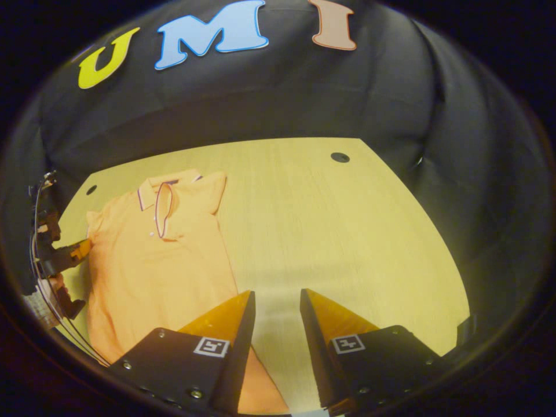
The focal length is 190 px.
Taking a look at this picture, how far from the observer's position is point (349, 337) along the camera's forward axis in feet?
0.210

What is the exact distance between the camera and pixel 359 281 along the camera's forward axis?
0.233 metres

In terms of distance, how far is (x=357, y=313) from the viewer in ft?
0.644

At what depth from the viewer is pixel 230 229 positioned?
1.016 feet

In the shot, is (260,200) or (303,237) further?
(260,200)

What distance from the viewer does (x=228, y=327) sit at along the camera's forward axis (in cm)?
8.3

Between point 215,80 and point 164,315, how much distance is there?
2.064ft

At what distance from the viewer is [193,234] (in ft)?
0.946

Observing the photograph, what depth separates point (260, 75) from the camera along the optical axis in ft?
1.320

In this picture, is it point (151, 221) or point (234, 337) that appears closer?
point (234, 337)

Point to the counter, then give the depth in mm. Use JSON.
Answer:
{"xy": [343, 231], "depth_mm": 300}

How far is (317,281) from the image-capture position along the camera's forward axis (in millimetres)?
238

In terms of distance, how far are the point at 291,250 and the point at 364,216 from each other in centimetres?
15.9

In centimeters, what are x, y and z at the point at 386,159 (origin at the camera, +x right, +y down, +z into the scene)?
(41.6, -21.6, 60.6)

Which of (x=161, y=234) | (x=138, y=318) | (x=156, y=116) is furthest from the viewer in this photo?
(x=156, y=116)

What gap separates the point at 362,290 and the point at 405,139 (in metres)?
0.620

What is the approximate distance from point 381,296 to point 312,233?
0.534 ft

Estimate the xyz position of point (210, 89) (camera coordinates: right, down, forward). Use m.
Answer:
(-0.195, -0.398, 0.412)
